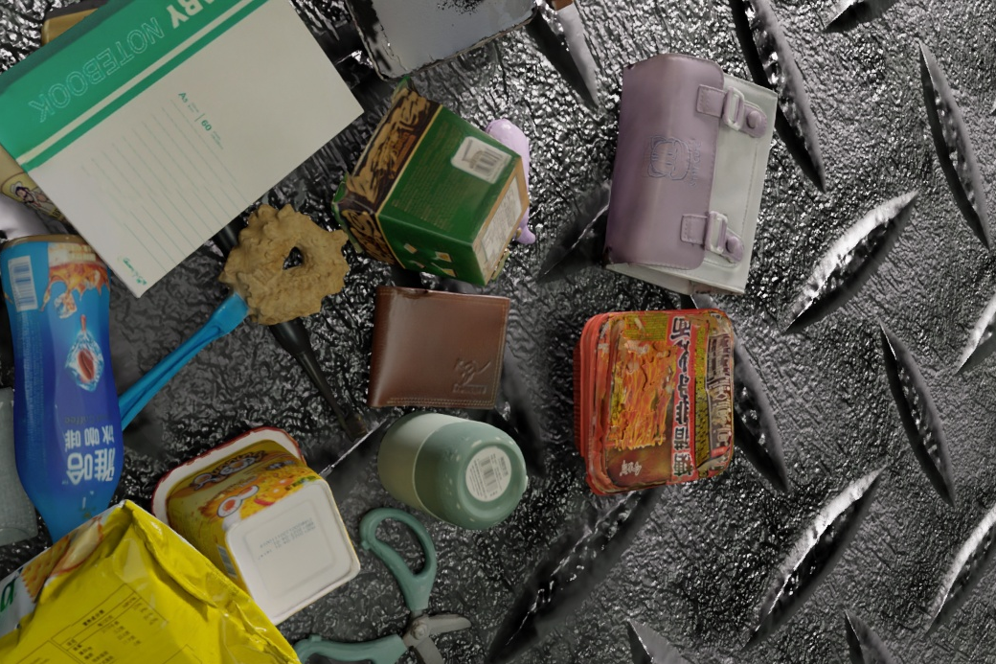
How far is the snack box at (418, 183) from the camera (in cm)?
65.5
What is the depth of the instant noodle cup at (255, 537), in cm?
61.4
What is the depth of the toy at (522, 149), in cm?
75.4
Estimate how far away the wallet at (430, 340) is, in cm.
73.3
